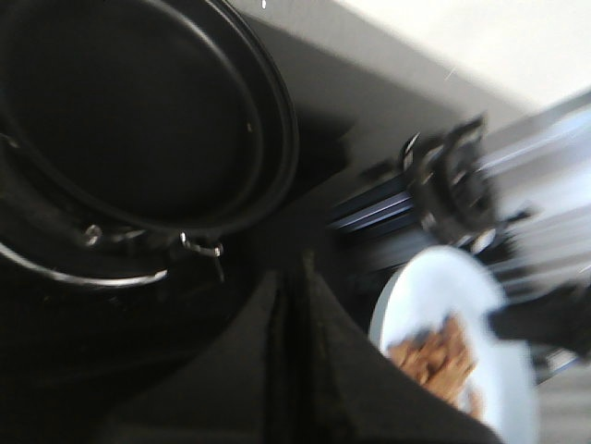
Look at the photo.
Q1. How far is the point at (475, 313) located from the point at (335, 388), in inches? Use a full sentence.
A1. Going straight from the point at (475, 313) to the point at (335, 388) covers 13.9 inches.

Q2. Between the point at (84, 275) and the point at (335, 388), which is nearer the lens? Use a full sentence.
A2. In the depth comparison of the point at (335, 388) and the point at (84, 275), the closer one is the point at (335, 388).

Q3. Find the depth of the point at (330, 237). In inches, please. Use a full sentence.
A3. The range from the camera to the point at (330, 237) is 15.5 inches.

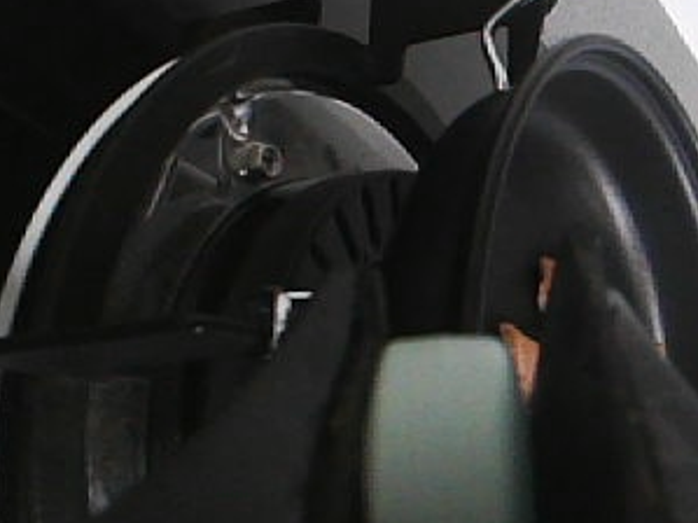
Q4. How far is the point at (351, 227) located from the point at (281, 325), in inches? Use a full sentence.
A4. Going straight from the point at (351, 227) to the point at (281, 325) covers 2.5 inches.

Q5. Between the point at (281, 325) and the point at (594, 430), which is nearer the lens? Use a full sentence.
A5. In the depth comparison of the point at (594, 430) and the point at (281, 325), the closer one is the point at (594, 430).

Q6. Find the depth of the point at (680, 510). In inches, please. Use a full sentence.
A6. The range from the camera to the point at (680, 510) is 3.0 inches.

